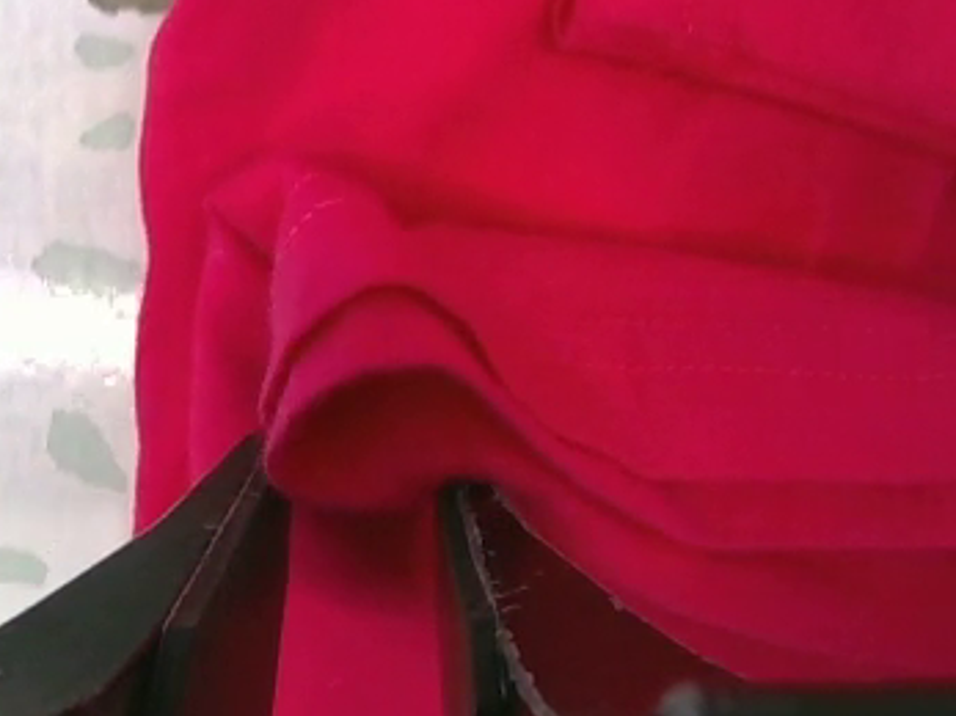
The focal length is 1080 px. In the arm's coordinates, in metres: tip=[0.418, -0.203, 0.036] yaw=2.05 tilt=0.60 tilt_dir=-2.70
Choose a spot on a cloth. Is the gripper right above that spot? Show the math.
Cloth: pixel (714, 81)
Where the gripper would land: (357, 461)
Error right in the image ≈ 0.048 m
Error up in the image ≈ 0.052 m
Image right, in the arm's axes = (cos(yaw), sin(yaw)) = (cos(2.05), sin(2.05)) = (-0.461, 0.887)
Image up, in the arm's axes = (-sin(yaw), cos(yaw)) = (-0.887, -0.461)
Move = error right * image right + error up * image up = 0.048 * (-0.461, 0.887) + 0.052 * (-0.887, -0.461) = (-0.068, 0.019) m
New position = tip + move = (0.418, -0.203) + (-0.068, 0.019) = (0.350, -0.184) m
Length of the move = sqrt((-0.068)^2 + 0.019^2) = 0.071 m
Lined up (within 0.02 m)? 0.071 >= 0.02, so no
